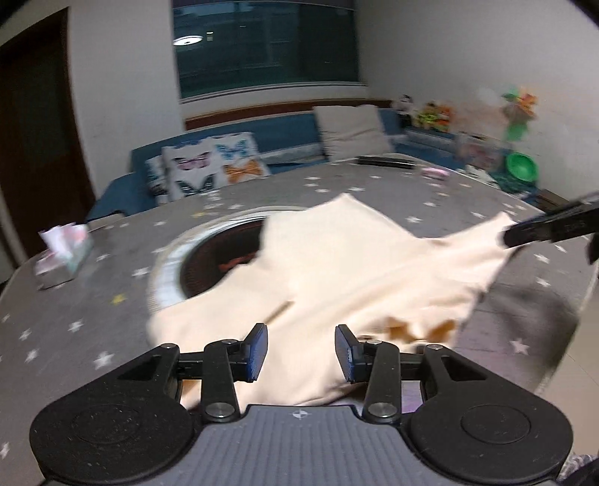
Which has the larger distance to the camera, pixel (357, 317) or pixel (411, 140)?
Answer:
pixel (411, 140)
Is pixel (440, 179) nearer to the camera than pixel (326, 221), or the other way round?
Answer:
pixel (326, 221)
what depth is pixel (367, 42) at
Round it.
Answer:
2.3 metres
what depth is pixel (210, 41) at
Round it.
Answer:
1.9 metres
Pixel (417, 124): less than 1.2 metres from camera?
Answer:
no
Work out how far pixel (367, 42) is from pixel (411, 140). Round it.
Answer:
1.4 metres
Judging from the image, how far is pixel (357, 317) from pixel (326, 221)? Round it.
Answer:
0.2 metres
